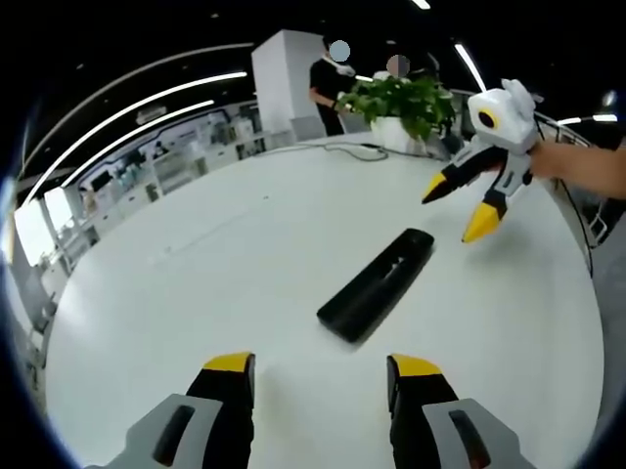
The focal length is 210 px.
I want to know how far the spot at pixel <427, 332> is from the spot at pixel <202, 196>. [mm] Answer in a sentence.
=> The spot at pixel <202, 196> lies at a distance from the spot at pixel <427, 332> of about 551 mm.
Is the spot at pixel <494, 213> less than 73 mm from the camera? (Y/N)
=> N
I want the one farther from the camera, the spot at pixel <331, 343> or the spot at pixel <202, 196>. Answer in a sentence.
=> Of the spot at pixel <331, 343> and the spot at pixel <202, 196>, the more distant from the viewpoint is the spot at pixel <202, 196>.
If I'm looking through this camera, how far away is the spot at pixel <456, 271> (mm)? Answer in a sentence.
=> The camera is separated from the spot at pixel <456, 271> by 179 mm.
